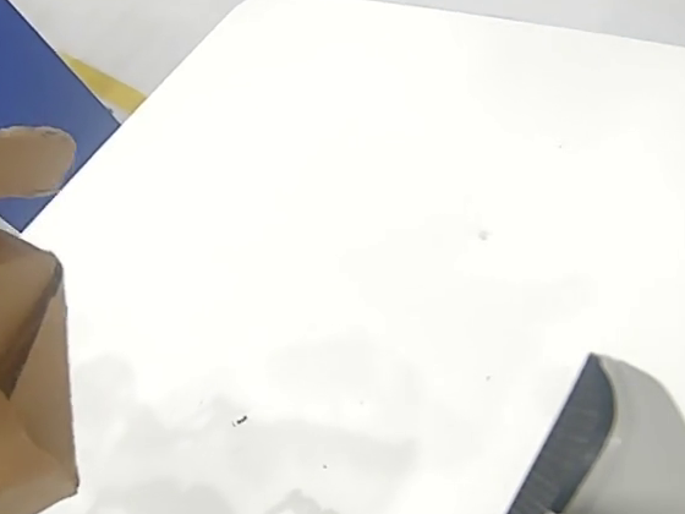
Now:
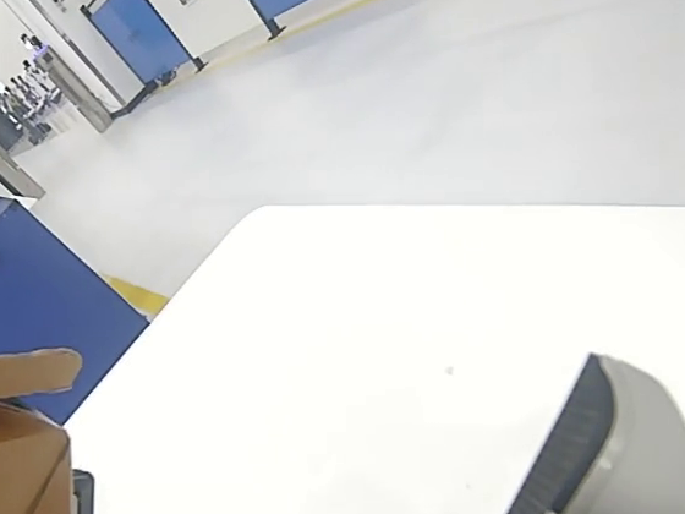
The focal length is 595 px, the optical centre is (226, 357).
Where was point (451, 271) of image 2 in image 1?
[500, 89]
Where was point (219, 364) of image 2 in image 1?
[205, 176]
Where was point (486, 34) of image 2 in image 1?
out of view
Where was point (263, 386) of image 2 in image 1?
[256, 207]
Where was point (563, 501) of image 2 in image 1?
on the gripper
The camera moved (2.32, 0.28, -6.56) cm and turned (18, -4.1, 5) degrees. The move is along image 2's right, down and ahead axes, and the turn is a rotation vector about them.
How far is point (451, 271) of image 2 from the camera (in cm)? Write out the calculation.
Same point in image 1: (500, 89)
Lens distortion: small
Without the rotation = (500, 89) rotated by (-18, 4.1, -5) degrees = (510, 264)
Parallax in x = 510 − 451 = 59 px
Pixels from centre = 510 − 226 = 284 px
Depth = (focal length × move right − pixels from centre × move ahead) / parallax = (595 × 2.32 − 284 × (-6.56)) / 59 = (1380.4 − (-1863.04)) / 59 = 3243.44 / 59 = 55.0 cm
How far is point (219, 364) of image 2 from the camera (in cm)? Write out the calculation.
Same point in image 1: (205, 176)
Lens distortion: small
Without the rotation = (205, 176) rotated by (-18, 4.1, -5) degrees = (241, 369)
Parallax in x = 241 − 219 = 22 px
Pixels from centre = 241 − 226 = 15 px
Depth = (focal length × move right − pixels from centre × move ahead) / parallax = (595 × 2.32 − 15 × (-6.56)) / 22 = (1380.4 − (-98.4)) / 22 = 1478.8 / 22 = 67.2 cm
